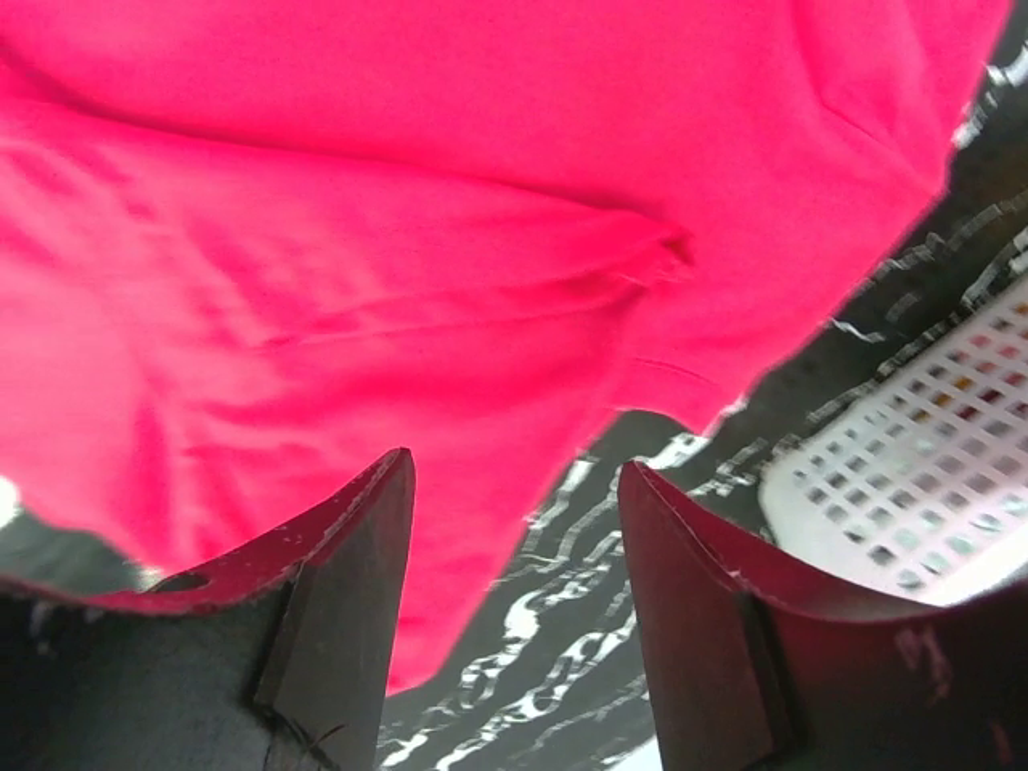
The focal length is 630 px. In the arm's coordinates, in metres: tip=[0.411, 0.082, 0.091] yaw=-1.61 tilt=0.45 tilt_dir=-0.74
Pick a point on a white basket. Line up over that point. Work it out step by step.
White basket: at (905, 498)
Where the gripper would land: (451, 347)
Gap right in the image ≈ 0.158 m
Gap up in the image ≈ -0.063 m
Image right, in the arm's axes = (cos(yaw), sin(yaw)) = (cos(-1.61), sin(-1.61)) = (-0.039, -0.999)
Image up, in the arm's axes = (-sin(yaw), cos(yaw)) = (0.999, -0.039)
Move = gap right × image right + gap up × image up = 0.158 × (-0.039, -0.999) + (-0.063) × (0.999, -0.039) = (-0.069, -0.155) m
New position = tip + move = (0.411, 0.082) + (-0.069, -0.155) = (0.342, -0.073) m
Length of the move = √((-0.069)² + (-0.155)²) = 0.170 m
Already lined up (within 0.02 m)? 0.170 ≥ 0.02, so no
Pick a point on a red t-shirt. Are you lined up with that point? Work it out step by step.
Red t-shirt: at (318, 233)
Where the gripper would land: (451, 347)
Gap right in the image ≈ -0.036 m
Gap up in the image ≈ 0.042 m
Image right, in the arm's axes = (cos(yaw), sin(yaw)) = (cos(-1.61), sin(-1.61)) = (-0.039, -0.999)
Image up, in the arm's axes = (-sin(yaw), cos(yaw)) = (0.999, -0.039)
Move = gap right × image right + gap up × image up = -0.036 × (-0.039, -0.999) + 0.042 × (0.999, -0.039) = (0.043, 0.034) m
New position = tip + move = (0.411, 0.082) + (0.043, 0.034) = (0.454, 0.116) m
Length of the move = √(0.043² + 0.034²) = 0.055 m
Lined up (within 0.02 m)? 0.055 ≥ 0.02, so no
